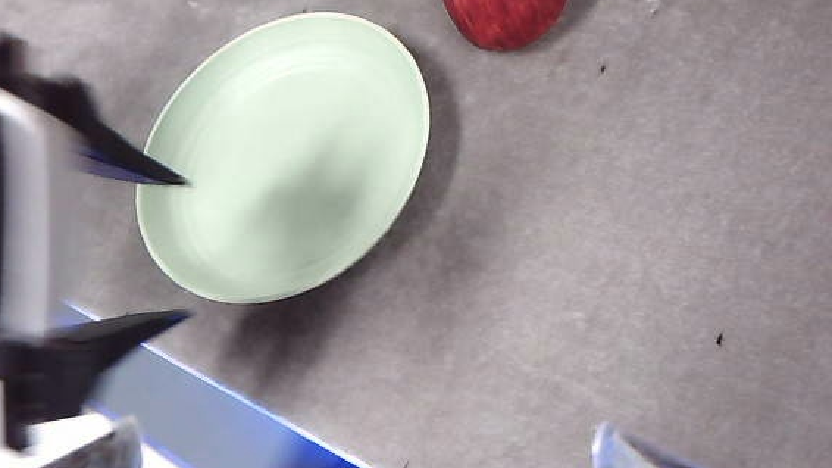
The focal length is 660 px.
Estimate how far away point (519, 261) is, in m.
0.356
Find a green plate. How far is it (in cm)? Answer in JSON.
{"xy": [294, 133], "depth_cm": 44.0}
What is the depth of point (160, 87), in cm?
50.1
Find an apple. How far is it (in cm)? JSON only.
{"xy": [503, 6], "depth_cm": 35.5}
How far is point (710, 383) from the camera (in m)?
0.304
